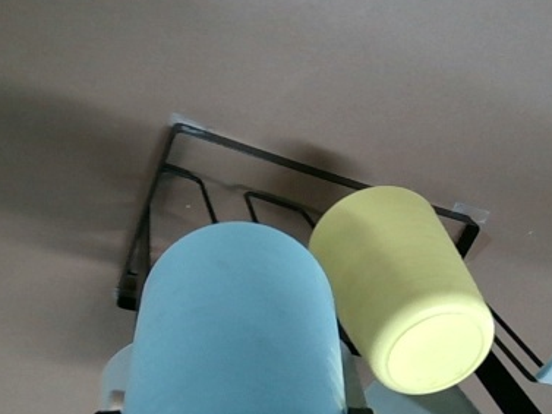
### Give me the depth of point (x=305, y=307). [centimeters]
About 16.7 centimeters from the camera.

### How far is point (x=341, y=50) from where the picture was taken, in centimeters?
About 34.8 centimeters.

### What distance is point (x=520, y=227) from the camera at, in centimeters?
Its depth is about 43.9 centimeters.

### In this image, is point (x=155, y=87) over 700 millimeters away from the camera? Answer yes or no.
No

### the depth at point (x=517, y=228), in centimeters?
The camera is 43.9 centimeters from point (x=517, y=228).

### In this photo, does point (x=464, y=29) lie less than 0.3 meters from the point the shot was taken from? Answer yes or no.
No

